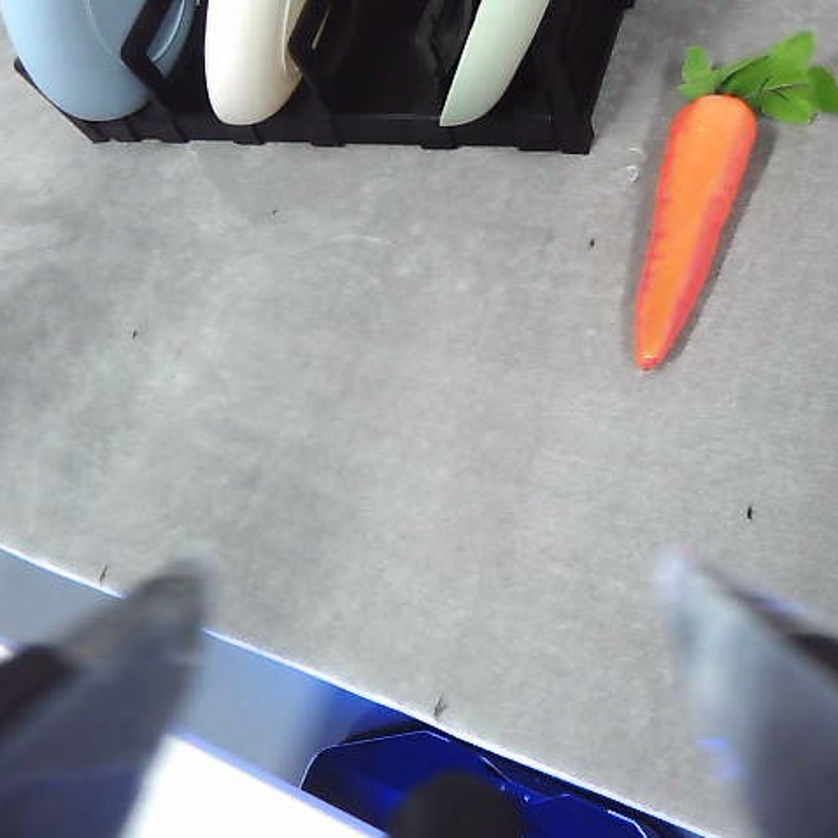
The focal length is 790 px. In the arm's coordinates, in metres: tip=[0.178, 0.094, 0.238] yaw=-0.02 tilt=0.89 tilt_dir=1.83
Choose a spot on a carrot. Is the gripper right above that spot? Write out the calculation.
Carrot: pixel (712, 139)
Where the gripper would land: (617, 722)
Gap right in the picture ~ 0.074 m
Gap up in the picture ~ 0.254 m
Picture right, in the arm's axes = (cos(yaw), sin(yaw)) = (cos(-0.02), sin(-0.02)) = (1.000, -0.020)
Picture up, in the arm's axes = (-sin(yaw), cos(yaw)) = (0.020, 1.000)
Move = gap right * picture right + gap up * picture up = 0.074 * (1.000, -0.020) + 0.254 * (0.020, 1.000) = (0.079, 0.253) m
New position = tip + move = (0.178, 0.094) + (0.079, 0.253) = (0.257, 0.347) m
Length of the move = sqrt(0.079**2 + 0.253**2) = 0.265 m
Lined up (within 0.02 m)? 0.265 >= 0.02, so no
